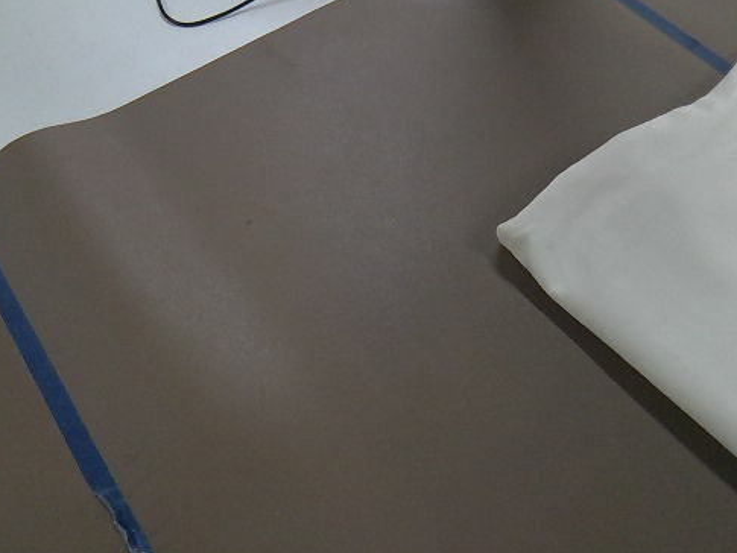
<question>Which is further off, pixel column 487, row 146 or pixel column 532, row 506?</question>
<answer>pixel column 487, row 146</answer>
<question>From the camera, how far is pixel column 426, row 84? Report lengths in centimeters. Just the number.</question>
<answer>41.6</answer>
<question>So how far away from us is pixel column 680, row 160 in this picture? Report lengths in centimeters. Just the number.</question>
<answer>37.6</answer>
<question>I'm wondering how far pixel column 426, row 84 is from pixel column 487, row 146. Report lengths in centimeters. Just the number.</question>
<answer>5.8</answer>
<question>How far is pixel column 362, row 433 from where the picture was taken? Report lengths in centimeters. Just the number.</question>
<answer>30.4</answer>
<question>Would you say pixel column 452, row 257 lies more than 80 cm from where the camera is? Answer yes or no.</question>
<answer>No</answer>
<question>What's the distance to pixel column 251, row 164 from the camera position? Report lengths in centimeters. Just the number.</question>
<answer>38.7</answer>
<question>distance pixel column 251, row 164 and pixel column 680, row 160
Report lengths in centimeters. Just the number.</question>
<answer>22.7</answer>
